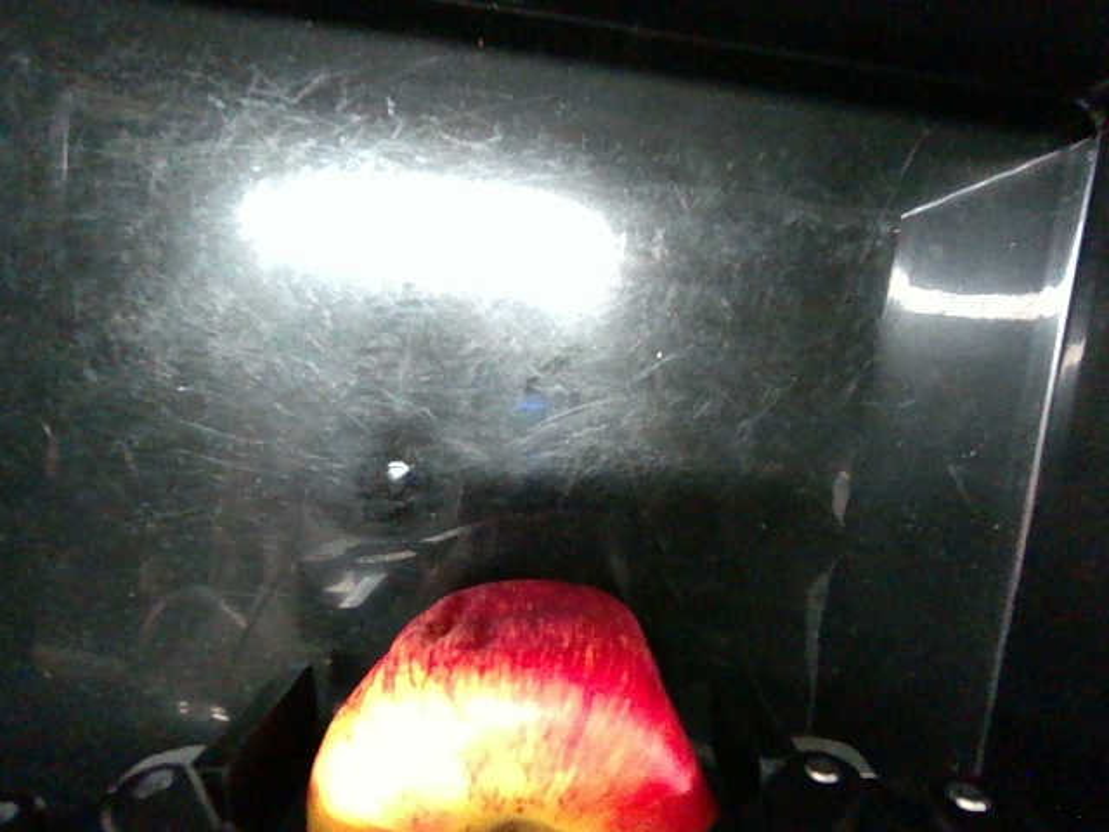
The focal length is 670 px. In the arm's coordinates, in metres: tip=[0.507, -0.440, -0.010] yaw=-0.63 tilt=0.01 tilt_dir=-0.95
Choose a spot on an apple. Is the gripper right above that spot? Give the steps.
Apple: at (513, 711)
Spot straight below the gripper: (517, 677)
Gap right in the image: about 0.004 m
Gap up in the image: about 0.025 m (measured in the arm's xy plane; from this camera angle, the point appears below the landing spot)
Image right, in the arm's axes = (cos(yaw), sin(yaw)) = (cos(-0.63), sin(-0.63)) = (0.808, -0.589)
Image up, in the arm's axes = (-sin(yaw), cos(yaw)) = (0.589, 0.808)
Move = gap right * image right + gap up * image up = 0.004 * (0.808, -0.589) + 0.025 * (0.589, 0.808) = (0.018, 0.018) m
New position = tip + move = (0.507, -0.440) + (0.018, 0.018) = (0.525, -0.422) m
Length of the move = sqrt(0.018^2 + 0.018^2) = 0.025 m
Lined up (within 0.02 m)? 0.025 >= 0.02, so no
